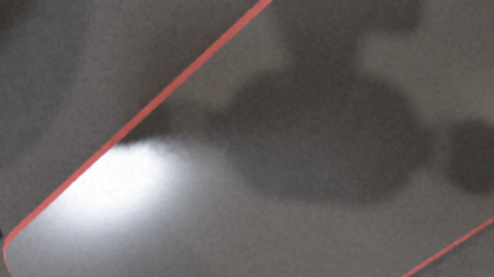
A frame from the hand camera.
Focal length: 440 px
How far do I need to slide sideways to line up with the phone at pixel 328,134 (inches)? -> The horizontal offset in the image from the tool tip to the phone at pixel 328,134 is 0.6 inches to the right.
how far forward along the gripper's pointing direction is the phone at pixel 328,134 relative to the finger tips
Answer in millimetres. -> The approach depth from the fingertips to the phone at pixel 328,134 is about 22 millimetres.
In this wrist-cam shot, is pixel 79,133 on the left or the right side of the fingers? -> Relative to my fingers, pixel 79,133 is on my left.
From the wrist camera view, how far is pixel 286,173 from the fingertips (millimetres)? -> The gap from the gripper tips to pixel 286,173 is around 22 millimetres.
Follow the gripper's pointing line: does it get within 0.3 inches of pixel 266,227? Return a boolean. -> False
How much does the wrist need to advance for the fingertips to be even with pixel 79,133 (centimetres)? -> Measured along the approach axis, the fingertips are short of pixel 79,133 by 3.4 centimetres.
